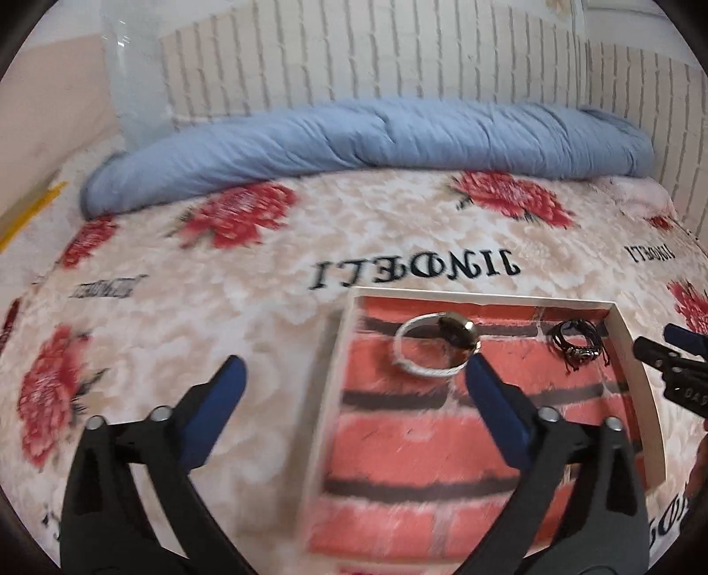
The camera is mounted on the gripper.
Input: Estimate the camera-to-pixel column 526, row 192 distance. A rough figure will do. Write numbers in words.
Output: Fifty-one centimetres
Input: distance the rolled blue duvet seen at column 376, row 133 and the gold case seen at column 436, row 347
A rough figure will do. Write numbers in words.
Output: Fifty centimetres
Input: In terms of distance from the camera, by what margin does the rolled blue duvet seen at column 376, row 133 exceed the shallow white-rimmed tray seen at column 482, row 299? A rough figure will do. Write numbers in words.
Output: Thirty centimetres
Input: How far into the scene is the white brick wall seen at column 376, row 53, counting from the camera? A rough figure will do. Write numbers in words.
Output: Seventy-two centimetres
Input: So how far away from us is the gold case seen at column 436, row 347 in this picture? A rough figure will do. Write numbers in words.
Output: Twenty-five centimetres
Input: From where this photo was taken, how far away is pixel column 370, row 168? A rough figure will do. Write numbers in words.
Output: Sixty centimetres
